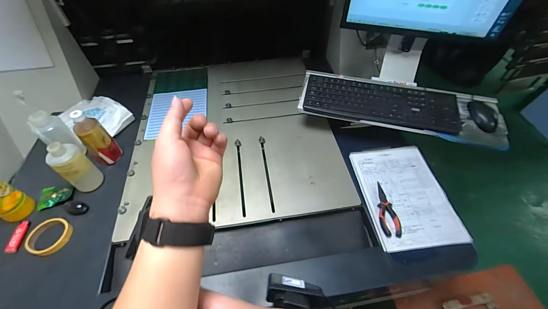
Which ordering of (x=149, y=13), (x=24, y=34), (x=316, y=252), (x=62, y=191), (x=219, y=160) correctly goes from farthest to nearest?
(x=149, y=13), (x=24, y=34), (x=62, y=191), (x=316, y=252), (x=219, y=160)

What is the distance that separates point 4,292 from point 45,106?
62.9 cm

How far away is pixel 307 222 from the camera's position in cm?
68.3

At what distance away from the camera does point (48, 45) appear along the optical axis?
0.860 meters

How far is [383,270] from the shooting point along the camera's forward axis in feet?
1.948

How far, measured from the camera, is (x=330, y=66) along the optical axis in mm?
1123

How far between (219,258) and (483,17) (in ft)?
3.094

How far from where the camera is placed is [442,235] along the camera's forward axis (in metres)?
0.625

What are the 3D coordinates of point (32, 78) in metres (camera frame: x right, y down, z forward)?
(-0.857, -0.269, 0.898)

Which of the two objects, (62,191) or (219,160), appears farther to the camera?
(62,191)

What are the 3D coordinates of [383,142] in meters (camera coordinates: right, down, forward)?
(0.359, -0.040, 0.834)

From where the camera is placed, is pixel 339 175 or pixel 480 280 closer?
pixel 339 175

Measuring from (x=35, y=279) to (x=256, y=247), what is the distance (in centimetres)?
57.0

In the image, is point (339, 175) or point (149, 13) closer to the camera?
point (339, 175)

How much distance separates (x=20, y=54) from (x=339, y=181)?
1.139m

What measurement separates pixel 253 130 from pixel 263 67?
1.151ft

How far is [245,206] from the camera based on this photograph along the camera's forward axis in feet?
2.250

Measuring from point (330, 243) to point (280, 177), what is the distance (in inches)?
8.76

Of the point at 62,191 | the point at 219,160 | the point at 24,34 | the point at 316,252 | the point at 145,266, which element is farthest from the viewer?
the point at 24,34

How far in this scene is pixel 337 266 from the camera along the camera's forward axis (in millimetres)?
586

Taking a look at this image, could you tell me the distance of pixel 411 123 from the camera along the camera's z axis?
28.71 inches

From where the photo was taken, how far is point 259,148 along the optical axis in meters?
0.817

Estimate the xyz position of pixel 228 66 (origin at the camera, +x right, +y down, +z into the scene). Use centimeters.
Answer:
(-19.6, -38.3, 109.7)
